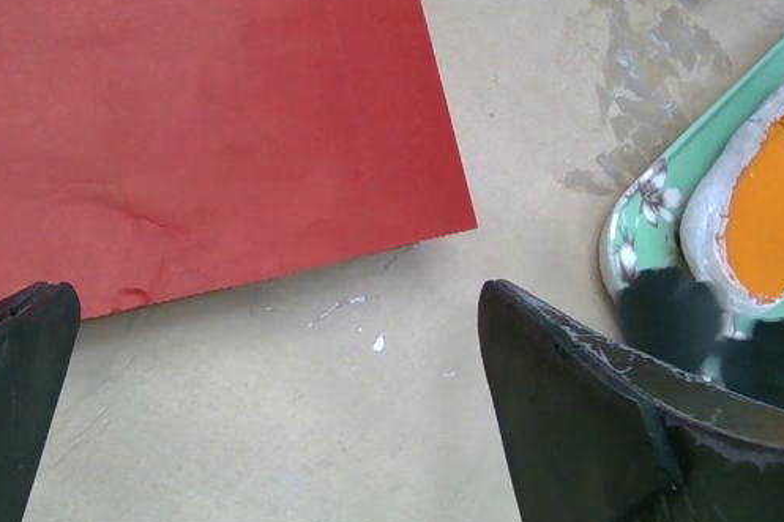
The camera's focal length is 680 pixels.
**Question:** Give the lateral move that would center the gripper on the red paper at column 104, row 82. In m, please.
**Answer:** left: 0.066 meters

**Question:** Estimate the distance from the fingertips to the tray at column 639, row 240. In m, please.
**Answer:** 0.287 meters

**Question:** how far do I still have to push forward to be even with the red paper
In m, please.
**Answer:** 0.110 meters

